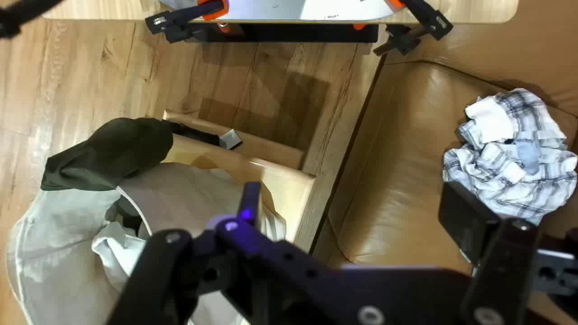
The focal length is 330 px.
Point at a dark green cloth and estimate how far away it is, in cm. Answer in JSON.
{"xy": [110, 154], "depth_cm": 54.5}
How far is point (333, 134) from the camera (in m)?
1.321
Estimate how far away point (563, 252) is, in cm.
11.0
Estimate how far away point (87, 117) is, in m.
1.260
